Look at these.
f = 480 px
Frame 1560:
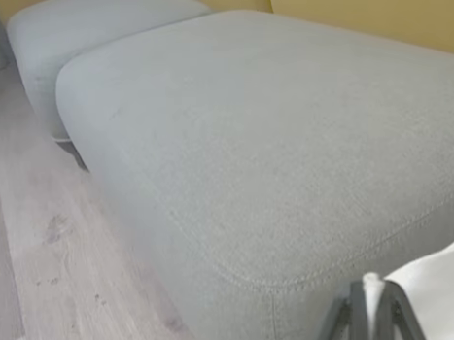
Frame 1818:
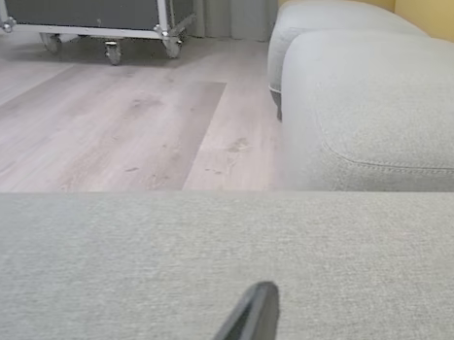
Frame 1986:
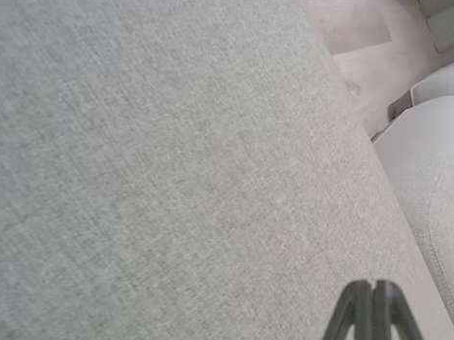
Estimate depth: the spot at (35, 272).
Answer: The spot at (35, 272) sits about 142 millimetres away.
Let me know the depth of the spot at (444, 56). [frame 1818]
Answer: 986 millimetres, roughly.
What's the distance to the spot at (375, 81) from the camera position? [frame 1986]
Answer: The depth is 1797 millimetres.
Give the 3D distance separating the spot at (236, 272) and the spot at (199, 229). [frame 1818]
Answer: Looks like 62 millimetres.
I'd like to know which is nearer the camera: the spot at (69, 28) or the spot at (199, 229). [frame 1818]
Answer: The spot at (199, 229) is nearer.
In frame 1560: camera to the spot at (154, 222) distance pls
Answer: Roughly 615 millimetres.
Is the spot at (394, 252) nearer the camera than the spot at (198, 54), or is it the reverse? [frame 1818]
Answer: the spot at (394, 252)
